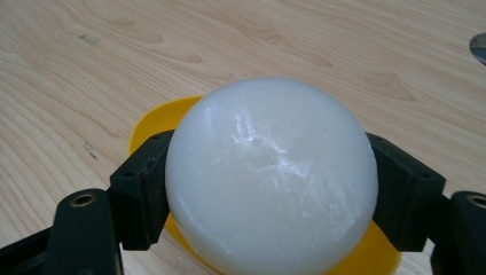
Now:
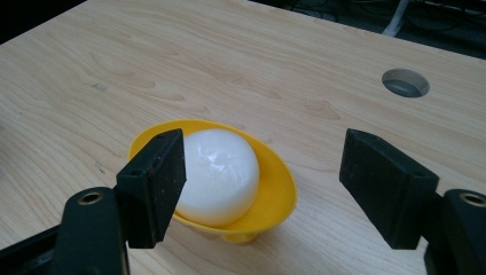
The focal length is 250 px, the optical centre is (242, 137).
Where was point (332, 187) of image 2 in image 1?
hidden
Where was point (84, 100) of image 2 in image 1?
[69, 55]
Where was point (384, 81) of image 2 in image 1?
[467, 50]
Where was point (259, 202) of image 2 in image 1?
hidden
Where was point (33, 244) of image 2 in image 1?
on the gripper
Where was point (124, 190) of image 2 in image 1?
on the gripper
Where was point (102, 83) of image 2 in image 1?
[93, 33]
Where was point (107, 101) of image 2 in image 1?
[99, 58]
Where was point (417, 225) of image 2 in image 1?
on the gripper
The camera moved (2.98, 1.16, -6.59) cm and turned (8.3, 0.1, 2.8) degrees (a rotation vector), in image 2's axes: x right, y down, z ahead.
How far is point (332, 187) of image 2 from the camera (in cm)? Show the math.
In image 1: hidden, so can't triangulate
Estimated depth ≈ 21.6 cm
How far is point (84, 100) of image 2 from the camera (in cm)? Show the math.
In image 1: (69, 55)
Lens distortion: small
With the camera's turn undone = (69, 55) rotated by (-8.3, -0.1, -2.8) degrees = (71, 102)
Disparity in x = 71 − 84 = -13 px
Pixels from centre = 71 − 242 = -171 px
Depth = (focal length × move right − pixels from centre × move ahead) ÷ disparity = (250 × 2.98 − (-171) × (-6.59)) ÷ (-13) = (745 − 1126.89) ÷ (-13) = -381.89 ÷ (-13) = 29.4 cm
